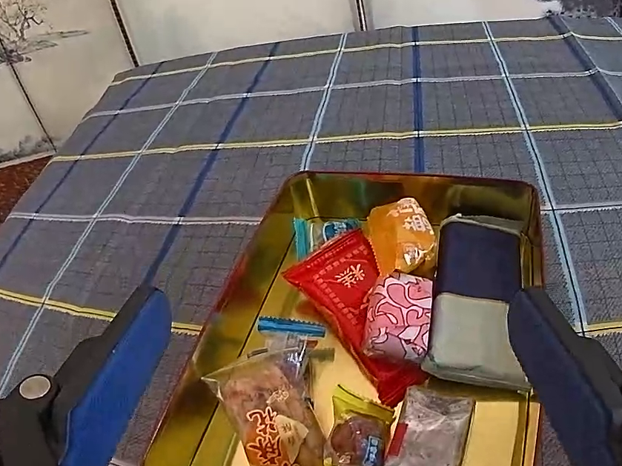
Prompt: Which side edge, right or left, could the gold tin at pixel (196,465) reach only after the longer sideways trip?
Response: Right.

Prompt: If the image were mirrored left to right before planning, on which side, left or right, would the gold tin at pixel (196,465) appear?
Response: Right.

